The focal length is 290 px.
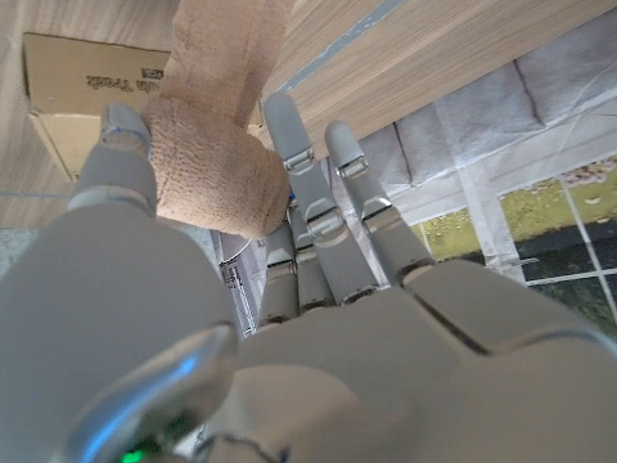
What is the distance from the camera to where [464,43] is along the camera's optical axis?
0.397m

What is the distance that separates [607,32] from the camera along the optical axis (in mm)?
417

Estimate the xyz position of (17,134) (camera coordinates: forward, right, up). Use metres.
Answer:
(0.313, -0.354, 0.108)

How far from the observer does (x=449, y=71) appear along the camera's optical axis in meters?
0.453

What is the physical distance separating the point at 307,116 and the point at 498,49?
270mm

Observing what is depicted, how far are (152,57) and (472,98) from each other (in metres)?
0.481

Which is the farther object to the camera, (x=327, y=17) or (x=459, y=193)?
(x=459, y=193)

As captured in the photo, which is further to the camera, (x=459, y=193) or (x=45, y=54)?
(x=459, y=193)

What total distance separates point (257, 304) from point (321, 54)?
0.650 m

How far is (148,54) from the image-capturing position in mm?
264

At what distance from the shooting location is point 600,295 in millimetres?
396

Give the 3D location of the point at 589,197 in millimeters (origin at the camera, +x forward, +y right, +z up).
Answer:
(412, 357, 39)

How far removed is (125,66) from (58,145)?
9.6 centimetres

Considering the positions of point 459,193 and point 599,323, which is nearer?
point 599,323

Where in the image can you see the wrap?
(217, 153)

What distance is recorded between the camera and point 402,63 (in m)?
0.403

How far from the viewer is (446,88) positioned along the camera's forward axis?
49.7 centimetres

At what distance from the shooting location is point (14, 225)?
560mm
